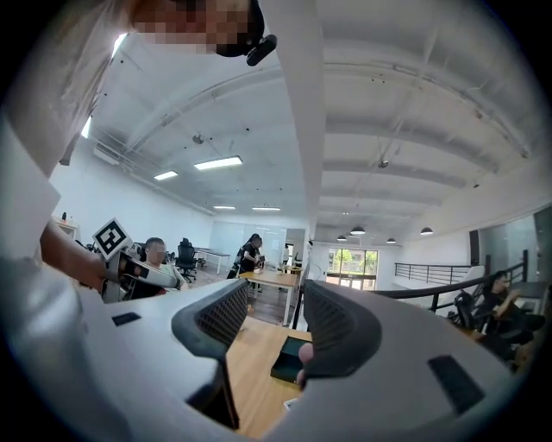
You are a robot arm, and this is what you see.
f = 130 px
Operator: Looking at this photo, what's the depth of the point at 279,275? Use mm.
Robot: I'd say 2576 mm.
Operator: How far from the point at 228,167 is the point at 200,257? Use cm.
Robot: It's about 444.5 cm.
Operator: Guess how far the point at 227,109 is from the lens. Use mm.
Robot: It's about 2006 mm away.
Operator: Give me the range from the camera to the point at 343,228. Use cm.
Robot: The depth is 646.4 cm.
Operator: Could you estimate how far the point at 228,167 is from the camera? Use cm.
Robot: Estimated at 396.3 cm.
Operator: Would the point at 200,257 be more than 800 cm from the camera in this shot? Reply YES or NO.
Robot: NO
